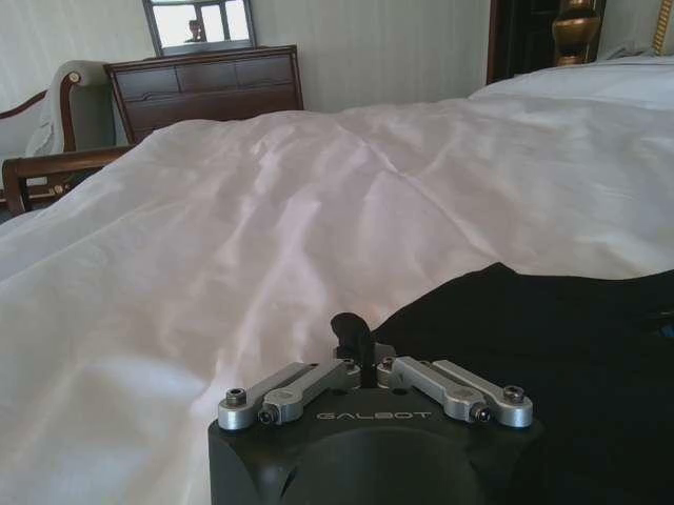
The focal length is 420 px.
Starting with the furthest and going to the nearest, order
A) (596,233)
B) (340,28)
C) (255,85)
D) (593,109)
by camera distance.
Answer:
(340,28) → (255,85) → (593,109) → (596,233)

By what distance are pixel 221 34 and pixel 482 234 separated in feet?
10.246

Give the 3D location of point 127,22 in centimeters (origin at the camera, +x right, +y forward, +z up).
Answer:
(-142.6, 278.0, 159.7)

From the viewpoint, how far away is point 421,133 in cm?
81.9

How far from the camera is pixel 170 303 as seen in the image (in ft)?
1.025

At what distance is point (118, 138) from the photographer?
292.5 cm

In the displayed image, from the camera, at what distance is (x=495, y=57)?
321.2 cm

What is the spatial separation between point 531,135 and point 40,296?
2.340ft

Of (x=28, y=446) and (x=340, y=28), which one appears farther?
(x=340, y=28)

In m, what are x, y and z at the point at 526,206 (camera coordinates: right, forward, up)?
(0.187, 0.413, 0.052)

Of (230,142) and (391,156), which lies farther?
(230,142)

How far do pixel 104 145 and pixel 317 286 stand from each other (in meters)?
2.997

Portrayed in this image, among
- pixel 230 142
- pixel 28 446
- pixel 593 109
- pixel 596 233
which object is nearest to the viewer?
pixel 28 446

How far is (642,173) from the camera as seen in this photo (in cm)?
47.4

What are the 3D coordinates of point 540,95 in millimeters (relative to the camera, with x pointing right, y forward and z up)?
(585, 1195, 474)

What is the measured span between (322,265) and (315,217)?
0.106 meters

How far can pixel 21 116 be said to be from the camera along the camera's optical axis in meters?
2.761

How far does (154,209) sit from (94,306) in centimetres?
20.8

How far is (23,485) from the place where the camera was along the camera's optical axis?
17.1cm

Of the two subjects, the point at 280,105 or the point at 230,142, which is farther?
the point at 280,105

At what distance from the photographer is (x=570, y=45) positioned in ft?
6.924

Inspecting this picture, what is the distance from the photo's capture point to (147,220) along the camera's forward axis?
0.449m

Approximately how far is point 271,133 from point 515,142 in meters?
0.540
